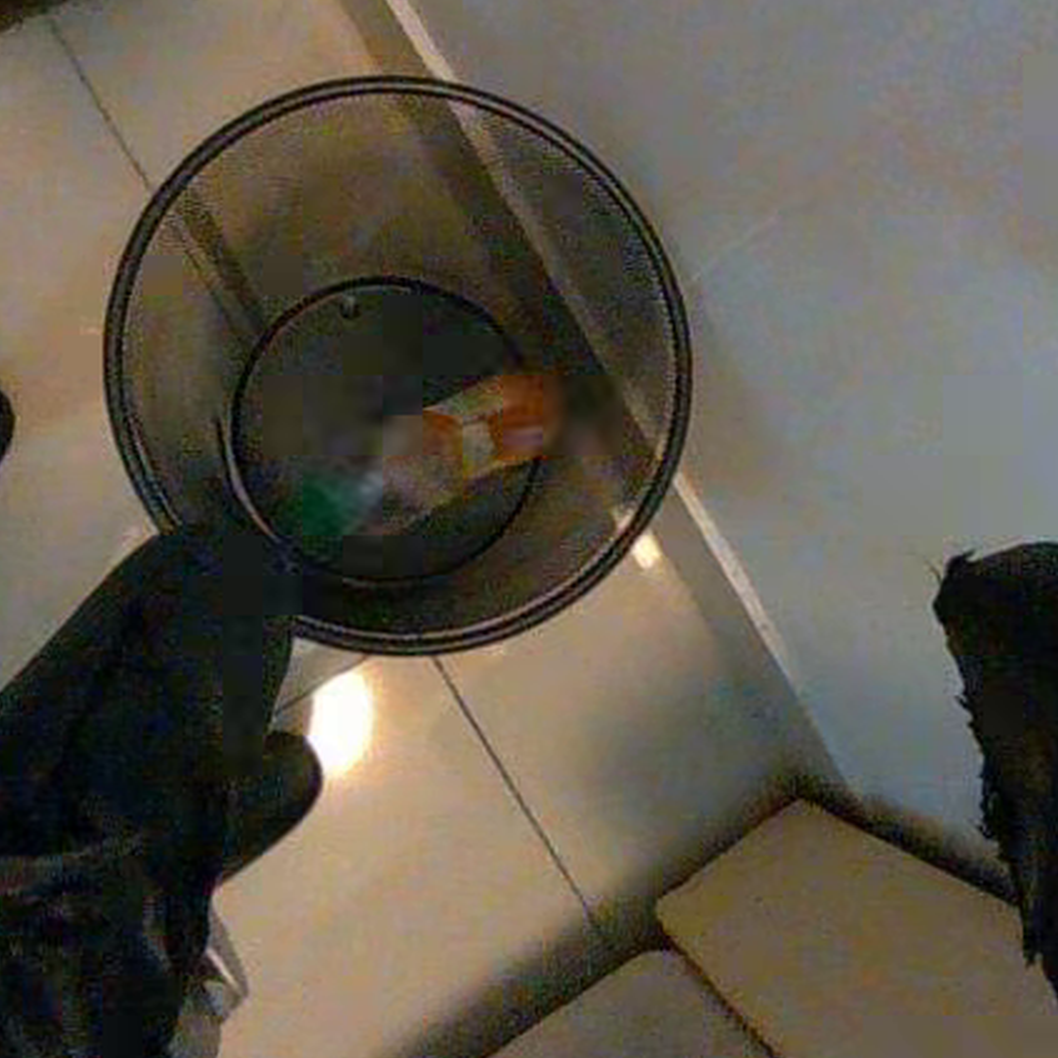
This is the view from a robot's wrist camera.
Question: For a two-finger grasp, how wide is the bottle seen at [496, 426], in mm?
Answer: 66

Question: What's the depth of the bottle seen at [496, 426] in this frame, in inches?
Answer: 26.1

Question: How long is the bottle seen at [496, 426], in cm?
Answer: 19.4

